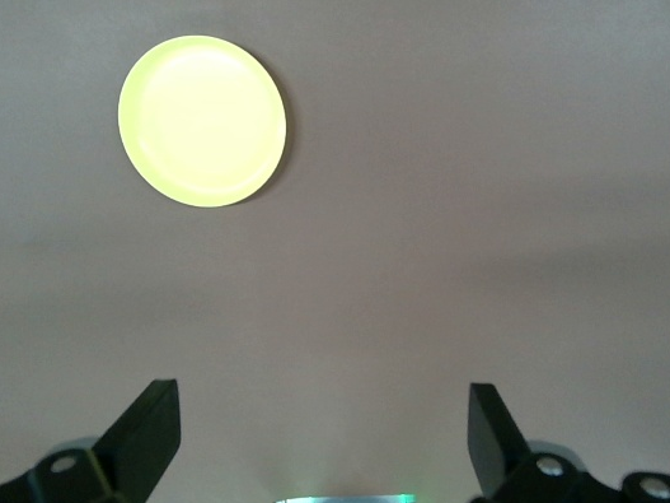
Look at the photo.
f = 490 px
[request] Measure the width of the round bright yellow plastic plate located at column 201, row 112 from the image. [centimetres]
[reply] The estimated width of the round bright yellow plastic plate located at column 201, row 112 is 18.3 cm.
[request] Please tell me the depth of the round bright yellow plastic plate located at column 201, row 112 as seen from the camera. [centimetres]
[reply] The camera sees the round bright yellow plastic plate located at column 201, row 112 at a depth of 54.5 cm.
